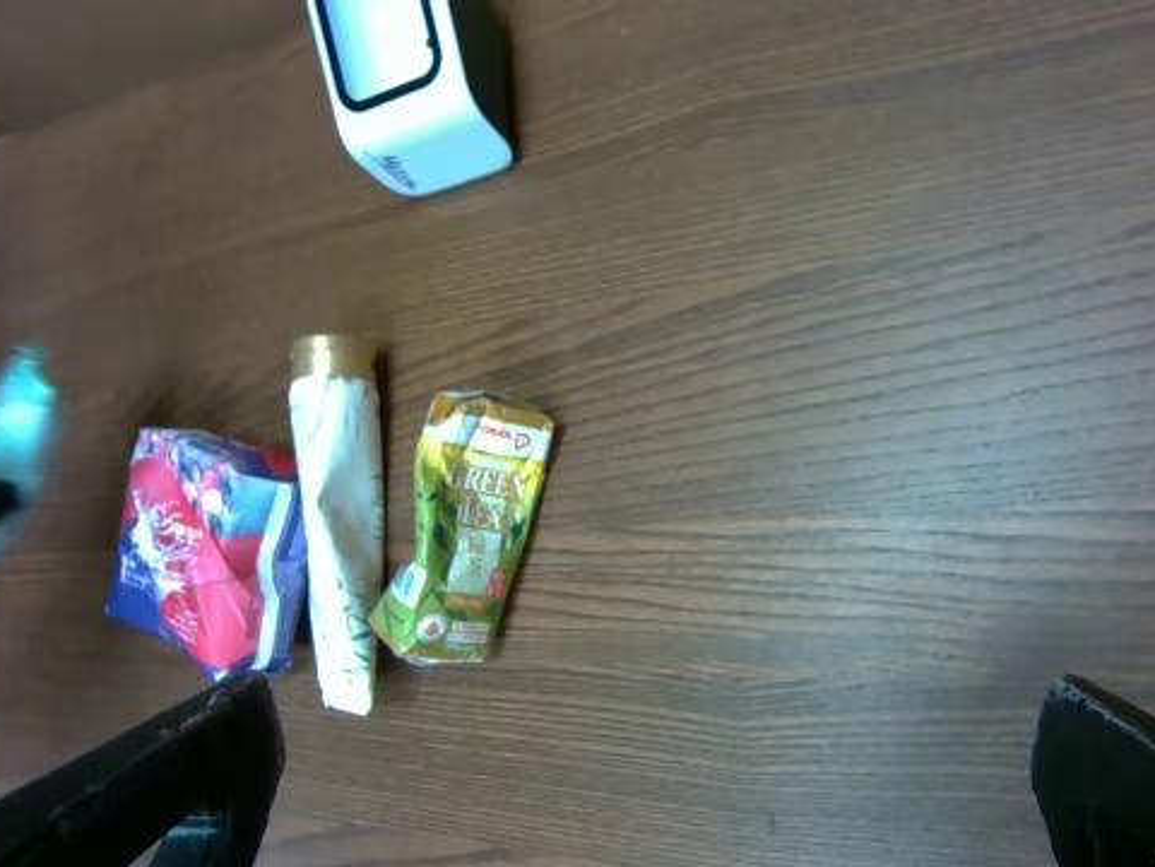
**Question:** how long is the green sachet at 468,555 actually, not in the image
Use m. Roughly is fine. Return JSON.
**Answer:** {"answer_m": 0.14}

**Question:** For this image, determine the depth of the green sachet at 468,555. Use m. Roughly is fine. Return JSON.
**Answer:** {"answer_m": 0.39}

